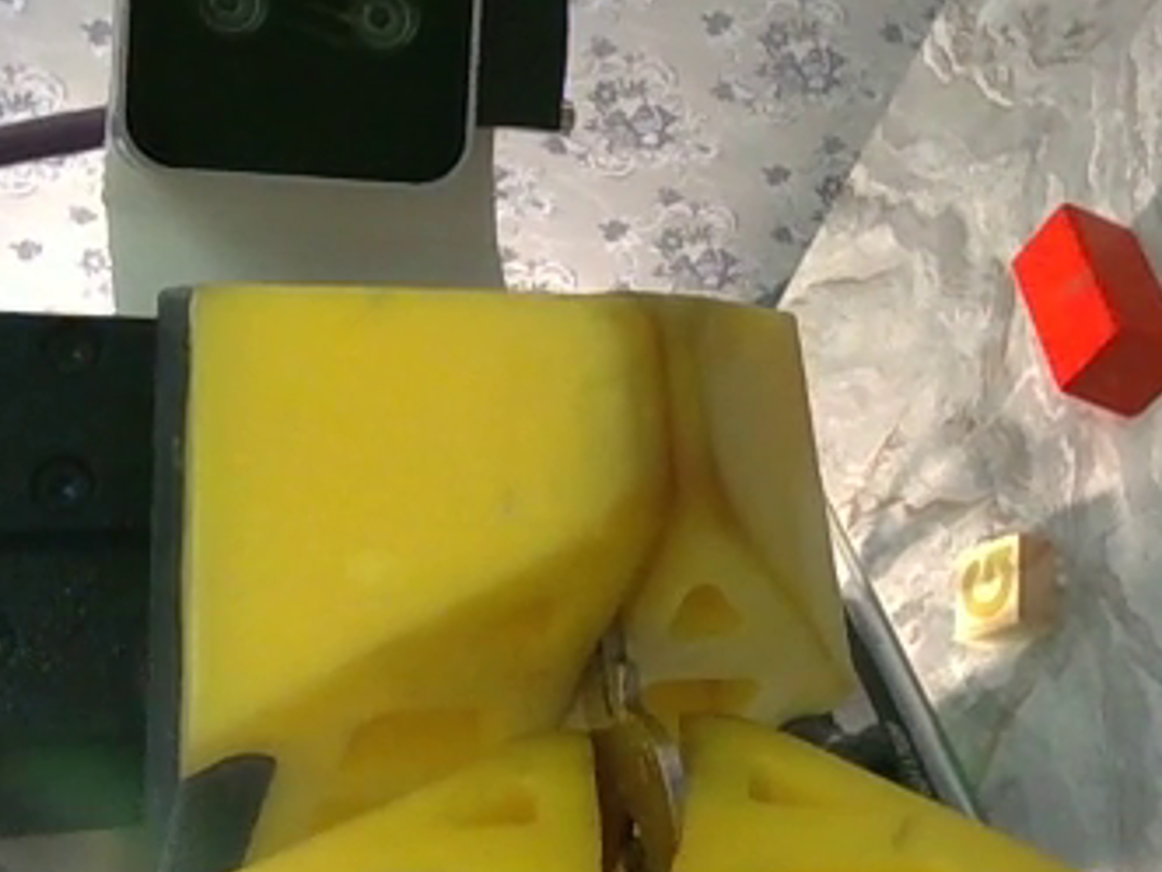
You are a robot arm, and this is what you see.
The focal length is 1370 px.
> 0.02 metres wide hole, the red block pass or not
Return a boolean.
false
> The red block — how long is it, in m? Number only.
0.067
